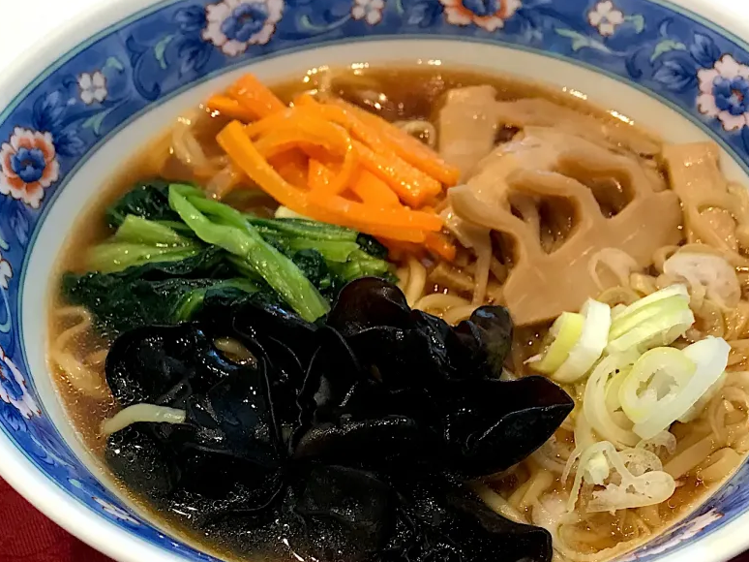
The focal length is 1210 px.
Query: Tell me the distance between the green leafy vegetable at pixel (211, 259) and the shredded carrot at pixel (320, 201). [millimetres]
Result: 30 millimetres
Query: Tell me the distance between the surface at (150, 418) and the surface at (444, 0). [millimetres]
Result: 131 millimetres
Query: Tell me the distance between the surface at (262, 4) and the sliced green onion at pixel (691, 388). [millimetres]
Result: 136 millimetres
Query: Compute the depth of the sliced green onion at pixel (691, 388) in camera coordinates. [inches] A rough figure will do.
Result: 9 inches
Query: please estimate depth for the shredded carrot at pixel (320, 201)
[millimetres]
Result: 275 millimetres
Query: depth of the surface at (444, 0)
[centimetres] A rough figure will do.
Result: 29 centimetres
